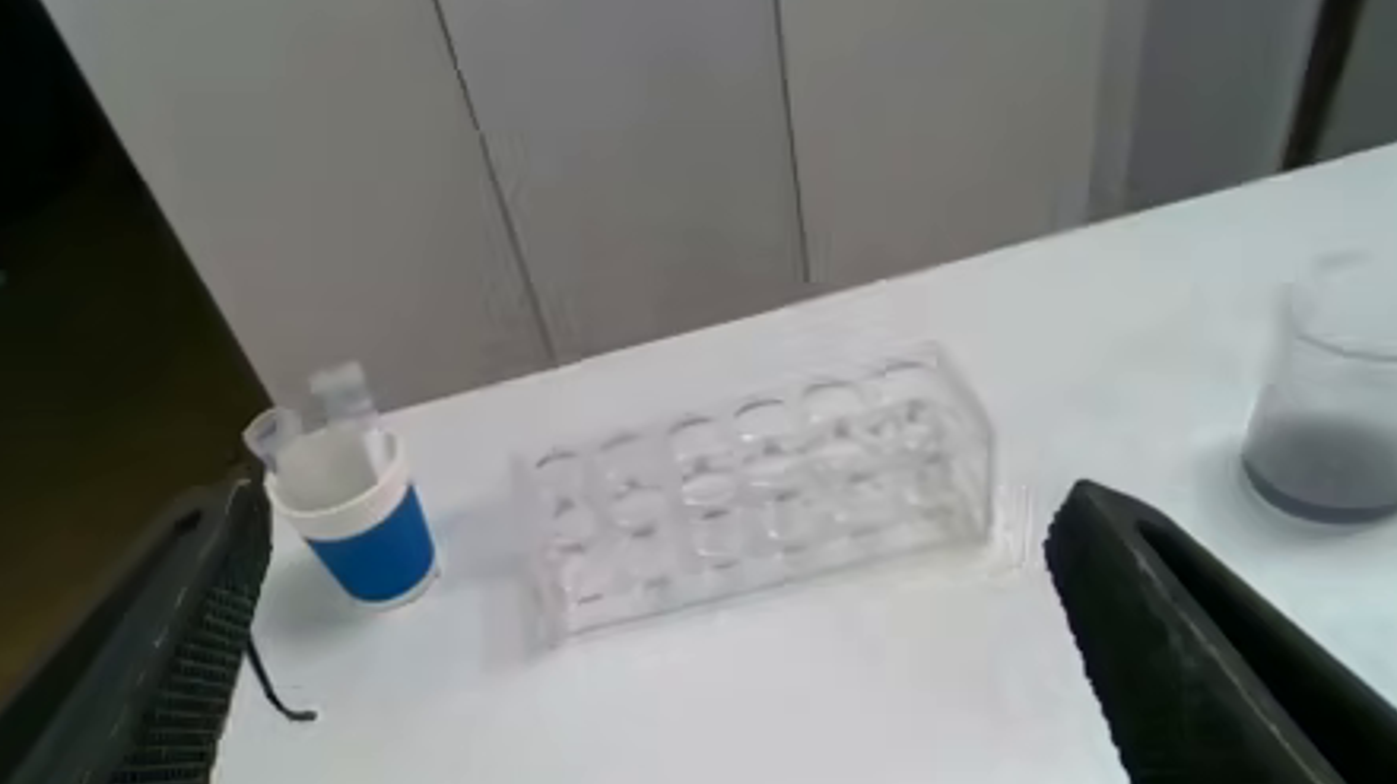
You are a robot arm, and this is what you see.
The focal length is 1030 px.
Q: width check, the blue-and-white paper cup at (344,503) vs 0.1 m: is it wider
Answer in JSON.
A: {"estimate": false}
